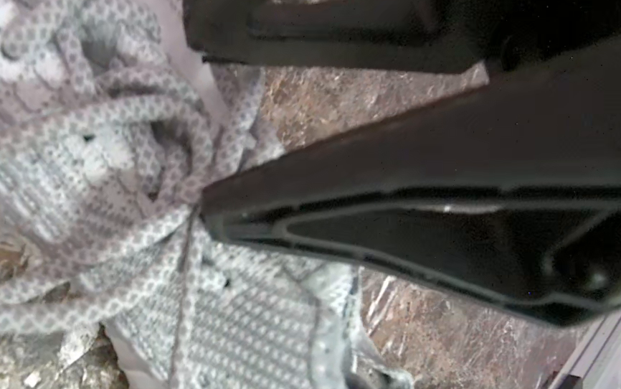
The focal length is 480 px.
Input: Which object has the greater depth, the spot at pixel (210, 208) or the spot at pixel (95, 360)? Reply in plain English.
Output: Checking the spot at pixel (210, 208) against the spot at pixel (95, 360), the farther from the camera turns out to be the spot at pixel (95, 360).
Input: Does the camera see the spot at pixel (67, 97) from a shorter distance than the spot at pixel (267, 17)?
Output: yes
Input: Now find how far the spot at pixel (95, 360) is from the spot at pixel (267, 17). Reply in plain English.
Output: The distance separating the spot at pixel (267, 17) and the spot at pixel (95, 360) is roughly 10.3 centimeters.
Input: Using depth, how far is the spot at pixel (67, 97) from the spot at pixel (528, 348)? Reply in plain English.
Output: Taking depth into account, the spot at pixel (67, 97) and the spot at pixel (528, 348) are 44.3 centimeters apart.
Input: Could you tell me how far apart the spot at pixel (348, 259) and the spot at pixel (210, 208) really are? Reply in plain English.
Output: A string stretched from the spot at pixel (348, 259) to the spot at pixel (210, 208) would measure 3.1 centimeters.
Input: What is the range offset of the spot at pixel (528, 348) behind the spot at pixel (348, 259)? Reply in plain English.
Output: The offset in depth of the spot at pixel (528, 348) relative to the spot at pixel (348, 259) is 34.9 centimeters.
Input: distance camera the spot at pixel (435, 203)
Reply in plain English.
Output: The distance from the camera to the spot at pixel (435, 203) is 8.6 centimeters.
